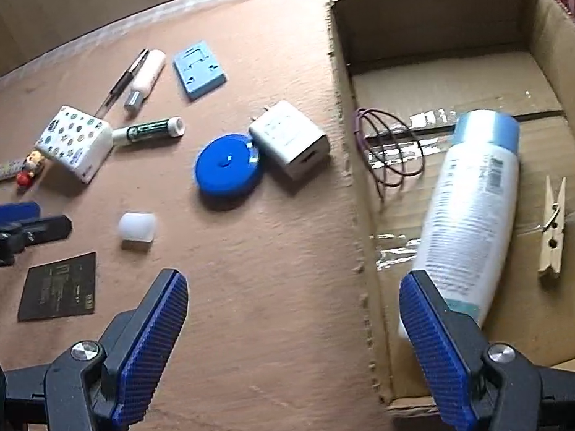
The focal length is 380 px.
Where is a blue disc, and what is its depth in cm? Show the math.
Location: (225, 172)
Edges: (195, 181), (259, 158)
Span in the image = √((259 - 195)² + (181 - 158)²) = 68 px
Actual span ≈ 5.0 cm
Distance from the camera = focal length · actual span / span in the image = 380 · 5.0 / 68 = 27.9 cm
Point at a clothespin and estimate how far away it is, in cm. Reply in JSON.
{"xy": [553, 236], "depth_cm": 17.1}
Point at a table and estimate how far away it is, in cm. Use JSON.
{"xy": [266, 366], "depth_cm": 19.9}
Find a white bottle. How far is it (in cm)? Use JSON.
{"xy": [467, 217], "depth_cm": 17.7}
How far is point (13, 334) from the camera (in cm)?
25.2
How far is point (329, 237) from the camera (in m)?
0.232
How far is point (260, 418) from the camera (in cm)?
18.2
